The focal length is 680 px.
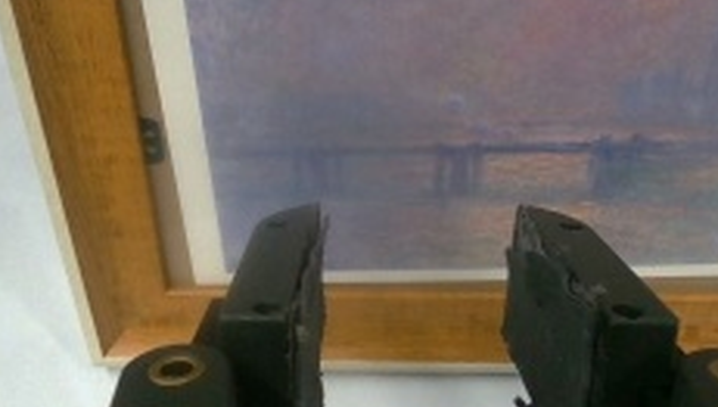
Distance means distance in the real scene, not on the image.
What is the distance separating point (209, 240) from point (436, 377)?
0.298ft

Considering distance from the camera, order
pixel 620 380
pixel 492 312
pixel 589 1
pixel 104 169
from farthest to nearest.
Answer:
pixel 492 312 > pixel 104 169 > pixel 589 1 > pixel 620 380

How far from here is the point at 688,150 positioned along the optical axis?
0.616 ft

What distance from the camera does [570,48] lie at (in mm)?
173

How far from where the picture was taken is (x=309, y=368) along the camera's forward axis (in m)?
0.08

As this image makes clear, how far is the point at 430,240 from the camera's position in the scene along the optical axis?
0.20 m

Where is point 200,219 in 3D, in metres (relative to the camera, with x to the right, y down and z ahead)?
(-0.047, 0.005, 0.202)

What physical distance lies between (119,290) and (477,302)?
0.11m

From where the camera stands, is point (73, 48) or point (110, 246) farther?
point (110, 246)

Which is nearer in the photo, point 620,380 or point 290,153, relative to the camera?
point 620,380

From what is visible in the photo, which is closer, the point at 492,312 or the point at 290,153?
the point at 290,153

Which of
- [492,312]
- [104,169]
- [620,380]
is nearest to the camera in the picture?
[620,380]

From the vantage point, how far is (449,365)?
0.22 m

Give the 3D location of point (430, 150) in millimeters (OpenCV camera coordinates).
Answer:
(20, -15, 189)

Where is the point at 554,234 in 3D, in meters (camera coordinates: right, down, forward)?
(0.027, 0.004, 0.094)

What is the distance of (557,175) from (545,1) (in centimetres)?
5.0

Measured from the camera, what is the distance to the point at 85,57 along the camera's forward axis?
0.17m

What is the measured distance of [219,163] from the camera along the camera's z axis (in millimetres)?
192

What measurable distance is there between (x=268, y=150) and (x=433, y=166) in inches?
1.83

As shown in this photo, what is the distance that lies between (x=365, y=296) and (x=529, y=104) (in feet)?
0.26

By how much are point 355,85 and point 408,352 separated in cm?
9.4

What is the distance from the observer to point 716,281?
21.1 cm

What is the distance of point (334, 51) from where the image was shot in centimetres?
17.4
